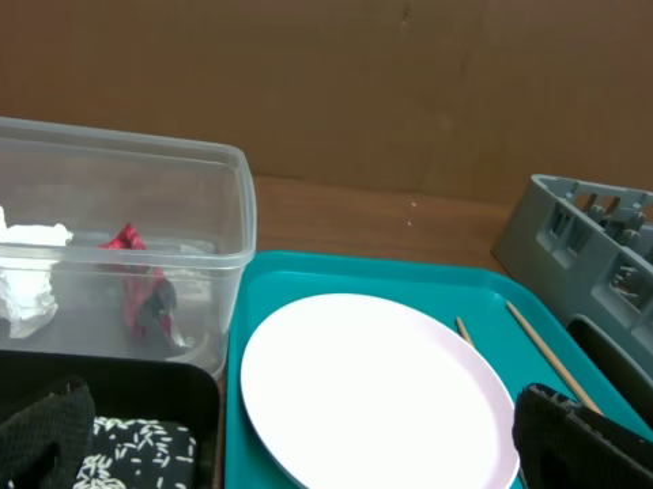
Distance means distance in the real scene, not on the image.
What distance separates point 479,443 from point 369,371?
0.278 ft

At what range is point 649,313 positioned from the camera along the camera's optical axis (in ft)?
1.179

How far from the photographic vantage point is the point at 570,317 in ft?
1.388

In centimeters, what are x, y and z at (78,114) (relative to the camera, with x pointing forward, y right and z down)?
(53.5, -31.0, -16.2)

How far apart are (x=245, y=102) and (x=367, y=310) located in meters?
0.337

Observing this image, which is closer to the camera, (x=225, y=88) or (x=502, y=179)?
(x=225, y=88)

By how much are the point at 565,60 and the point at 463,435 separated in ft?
1.786

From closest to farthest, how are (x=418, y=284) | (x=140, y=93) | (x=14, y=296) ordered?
(x=14, y=296)
(x=418, y=284)
(x=140, y=93)

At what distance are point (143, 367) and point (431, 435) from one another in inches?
7.27

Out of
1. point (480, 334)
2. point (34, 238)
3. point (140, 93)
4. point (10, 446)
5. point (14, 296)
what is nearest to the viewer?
point (10, 446)

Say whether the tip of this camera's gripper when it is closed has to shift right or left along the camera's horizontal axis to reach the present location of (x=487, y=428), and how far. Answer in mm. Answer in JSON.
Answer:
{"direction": "right", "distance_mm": 112}

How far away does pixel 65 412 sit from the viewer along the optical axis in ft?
0.270

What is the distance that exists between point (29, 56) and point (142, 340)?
433 mm

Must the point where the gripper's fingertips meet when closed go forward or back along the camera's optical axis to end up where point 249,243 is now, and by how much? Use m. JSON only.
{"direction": "forward", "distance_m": 0.158}

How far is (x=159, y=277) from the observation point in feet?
0.771

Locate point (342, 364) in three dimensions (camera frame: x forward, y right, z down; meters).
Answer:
(0.323, 0.011, 0.088)

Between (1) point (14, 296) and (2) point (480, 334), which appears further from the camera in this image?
(2) point (480, 334)

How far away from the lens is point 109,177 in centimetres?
37.6

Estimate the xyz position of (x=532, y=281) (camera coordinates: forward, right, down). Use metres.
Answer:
(0.484, 0.221, 0.040)

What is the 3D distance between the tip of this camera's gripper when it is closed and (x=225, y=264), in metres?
0.152

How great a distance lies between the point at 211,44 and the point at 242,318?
13.80 inches

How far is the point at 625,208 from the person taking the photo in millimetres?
555

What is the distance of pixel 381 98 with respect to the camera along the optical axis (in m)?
0.591

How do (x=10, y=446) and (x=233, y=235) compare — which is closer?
(x=10, y=446)

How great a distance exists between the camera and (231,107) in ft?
1.846

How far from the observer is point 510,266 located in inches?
20.60

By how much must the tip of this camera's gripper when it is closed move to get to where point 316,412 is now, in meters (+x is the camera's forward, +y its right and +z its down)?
(0.188, -0.002, 0.074)
